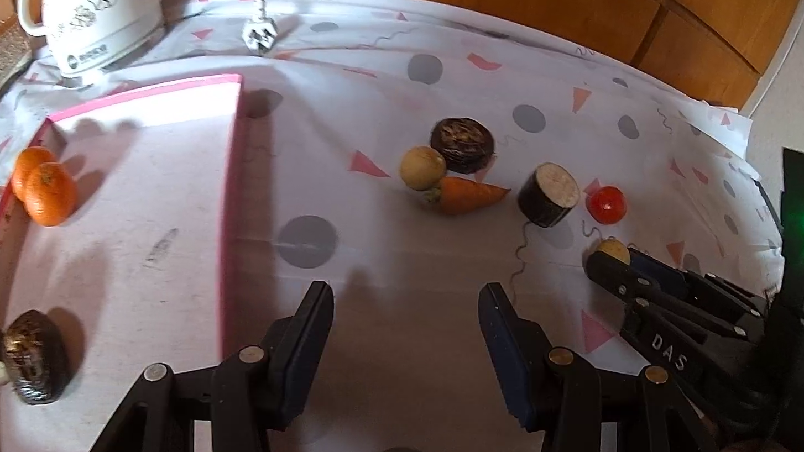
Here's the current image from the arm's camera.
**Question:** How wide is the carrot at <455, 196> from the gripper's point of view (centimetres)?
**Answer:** I'd say 1.9 cm.

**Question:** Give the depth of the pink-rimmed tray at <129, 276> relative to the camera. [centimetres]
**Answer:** 12.4 cm, roughly.

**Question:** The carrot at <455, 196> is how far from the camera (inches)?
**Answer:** It's 7.3 in away.

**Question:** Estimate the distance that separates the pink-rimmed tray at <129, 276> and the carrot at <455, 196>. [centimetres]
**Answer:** 17.9 cm or so.

